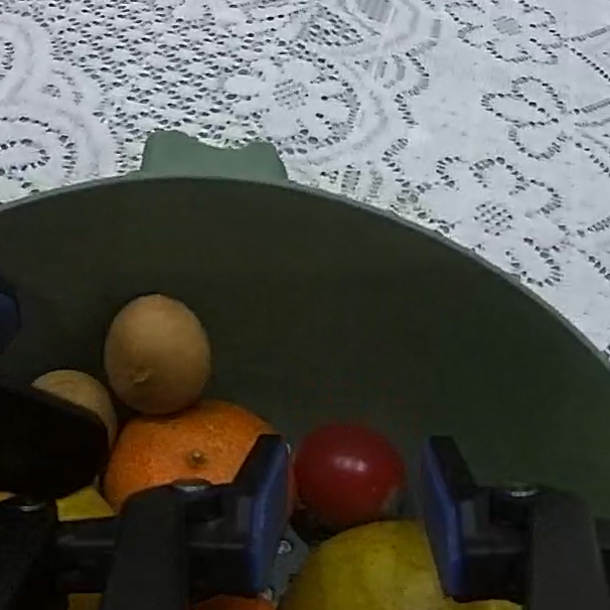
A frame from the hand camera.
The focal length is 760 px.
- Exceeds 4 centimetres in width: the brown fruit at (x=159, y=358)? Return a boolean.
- false
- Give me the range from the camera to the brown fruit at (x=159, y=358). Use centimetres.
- about 16.6 centimetres
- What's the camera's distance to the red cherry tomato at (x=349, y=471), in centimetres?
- about 16.1 centimetres
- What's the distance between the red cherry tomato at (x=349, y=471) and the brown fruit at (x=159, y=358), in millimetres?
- about 49 millimetres
